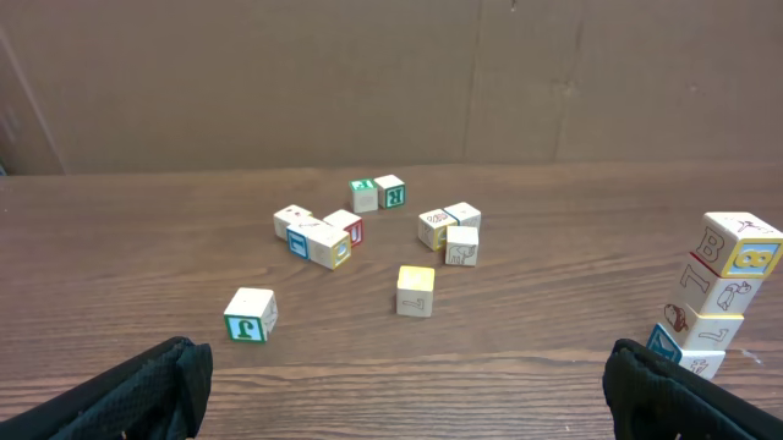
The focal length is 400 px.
Input: Relative to the green-edged cube located at <362, 187>, where is the green-lettered cube located at <251, 311> along the camera's left/right, up/down and forward/back axes?
Output: left by 0.071m, down by 0.109m and back by 0.181m
Input: Does the green-lettered cube located at <251, 311> span more than 0.052m in width?
Output: no
